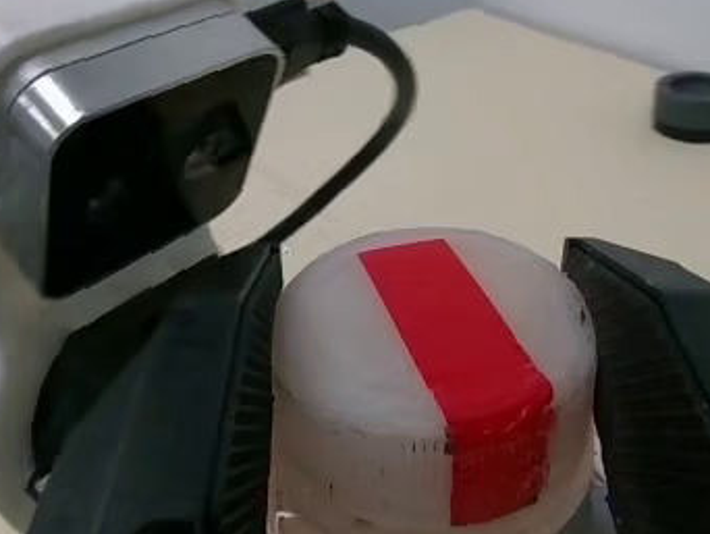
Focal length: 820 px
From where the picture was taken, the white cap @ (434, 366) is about 9 centimeters away.
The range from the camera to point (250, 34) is 12 centimeters.
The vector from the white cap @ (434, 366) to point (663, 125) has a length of 55 centimeters.
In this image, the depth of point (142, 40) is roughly 11 centimeters.
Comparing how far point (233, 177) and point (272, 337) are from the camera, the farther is point (233, 177).
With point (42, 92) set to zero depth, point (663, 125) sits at 47 centimeters.
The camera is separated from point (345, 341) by 9 centimeters.
